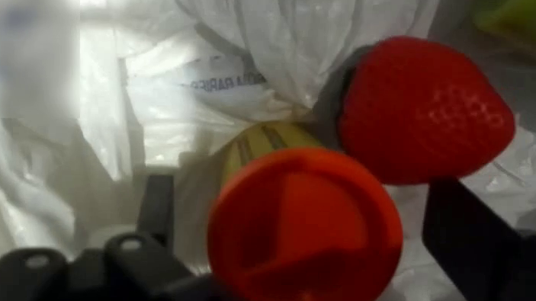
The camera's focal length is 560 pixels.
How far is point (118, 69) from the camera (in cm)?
18.0
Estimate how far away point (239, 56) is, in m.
0.180
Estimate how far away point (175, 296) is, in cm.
9.4
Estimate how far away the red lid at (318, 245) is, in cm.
15.4
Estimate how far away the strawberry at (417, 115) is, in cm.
15.7
